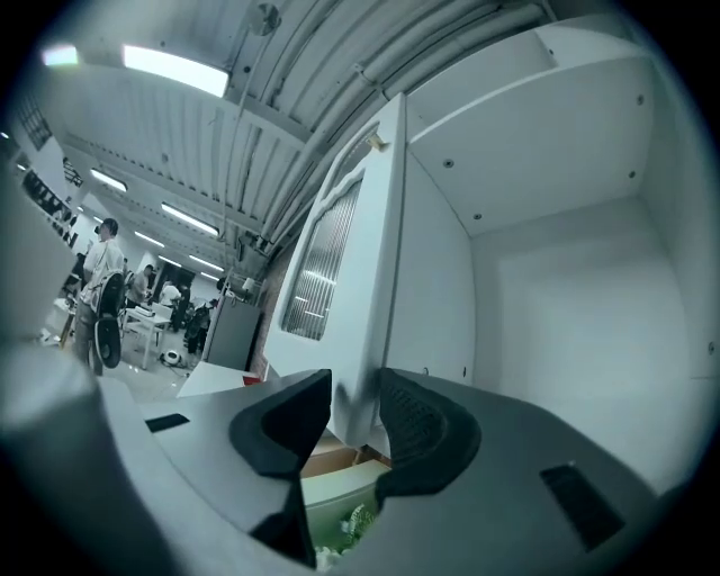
Question: Could you estimate how much farther the spot at x=246, y=311 is from the camera than the spot at x=402, y=248?
Answer: Roughly 1.83 metres.

Question: Check if the spot at x=450, y=325 is closer to camera than the spot at x=254, y=264. Answer yes or no.
Answer: Yes.

Question: what is distance of the spot at x=255, y=268 to the camera
Answer: Roughly 3.78 metres.

Question: Distance of the spot at x=260, y=299 relative to the spot at x=246, y=311?
Answer: Roughly 0.64 metres.

Question: Guess how far the spot at x=260, y=299 is from the lens.
Answer: Roughly 2.58 metres.

Question: The spot at x=349, y=124 is how far from the camera?
Answer: Roughly 1.10 metres.

